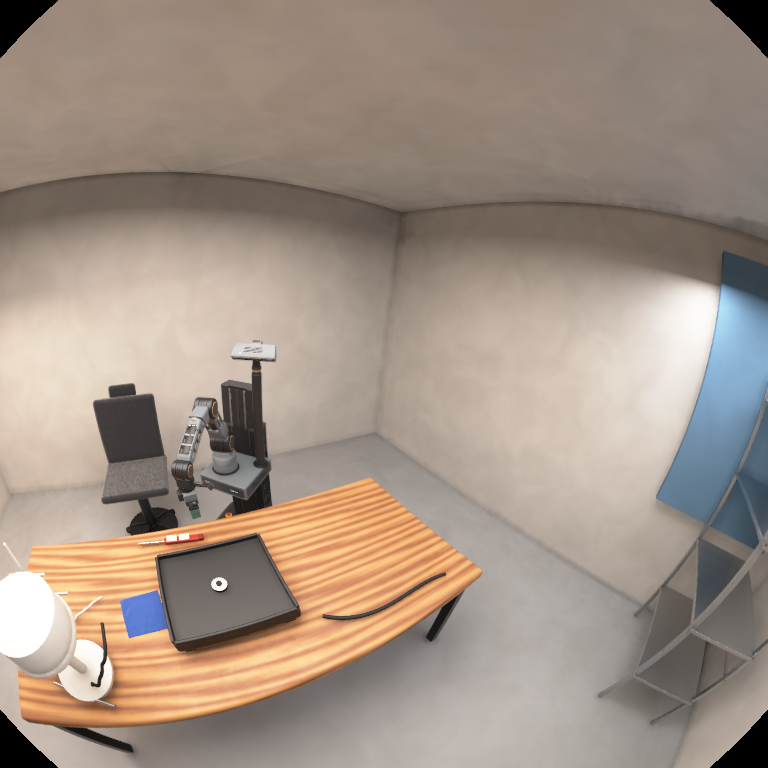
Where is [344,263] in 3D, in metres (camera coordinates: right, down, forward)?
(-0.394, -1.203, 2.849)

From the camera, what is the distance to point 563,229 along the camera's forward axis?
1744 millimetres

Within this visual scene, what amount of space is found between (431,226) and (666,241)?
216.1cm

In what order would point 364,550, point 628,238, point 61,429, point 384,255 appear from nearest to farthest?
point 364,550 → point 628,238 → point 61,429 → point 384,255

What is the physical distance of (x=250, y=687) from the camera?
20.13 inches

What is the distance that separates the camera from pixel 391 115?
106.6 centimetres

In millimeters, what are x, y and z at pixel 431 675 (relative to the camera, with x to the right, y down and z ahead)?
(257, 1580, 1089)

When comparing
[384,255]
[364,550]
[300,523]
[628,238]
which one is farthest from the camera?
[384,255]

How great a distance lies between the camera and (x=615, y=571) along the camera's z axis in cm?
154.4

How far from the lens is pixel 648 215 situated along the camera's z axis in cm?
121.5

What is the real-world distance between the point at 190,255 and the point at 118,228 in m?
0.70

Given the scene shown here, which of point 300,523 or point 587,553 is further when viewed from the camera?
point 587,553

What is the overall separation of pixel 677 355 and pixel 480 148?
5.606 feet

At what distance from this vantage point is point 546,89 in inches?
24.29

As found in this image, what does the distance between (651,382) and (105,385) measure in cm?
405.3

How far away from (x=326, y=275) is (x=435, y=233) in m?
1.15

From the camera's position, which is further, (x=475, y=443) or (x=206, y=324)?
(x=475, y=443)

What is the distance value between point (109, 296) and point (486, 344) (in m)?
3.15

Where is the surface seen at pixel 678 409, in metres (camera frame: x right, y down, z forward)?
(1.849, 0.160, 1.260)

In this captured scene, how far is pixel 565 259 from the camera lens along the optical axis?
5.860 ft

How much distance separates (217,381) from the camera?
244.8cm

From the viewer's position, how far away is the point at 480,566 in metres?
1.91
